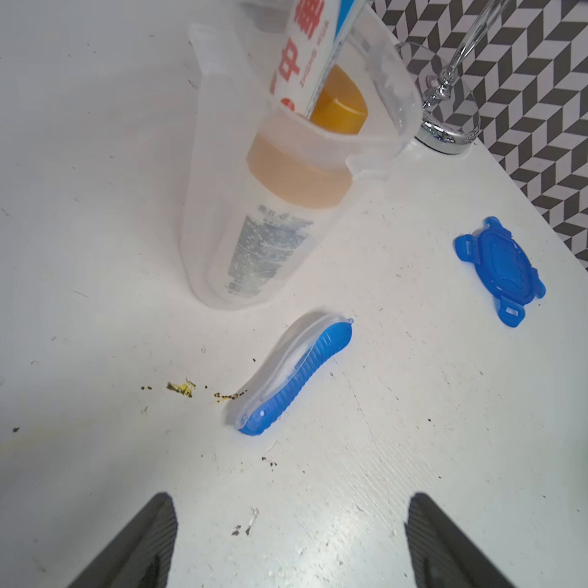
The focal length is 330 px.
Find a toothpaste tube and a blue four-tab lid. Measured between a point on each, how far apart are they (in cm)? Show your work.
Toothpaste tube: at (321, 19), depth ≈ 10.3 cm
Blue four-tab lid: at (507, 274), depth ≈ 35.4 cm
Difference across the image ≈ 23.6 cm
Depth difference = 35.4 - 10.3 = 25.1 cm
Straight-line distance = √(difference across the image² + depth difference²) = √(23.6² + 25.1²) = 34.5 cm
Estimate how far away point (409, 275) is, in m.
0.304
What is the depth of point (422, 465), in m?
0.237
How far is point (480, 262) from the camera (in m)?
0.347
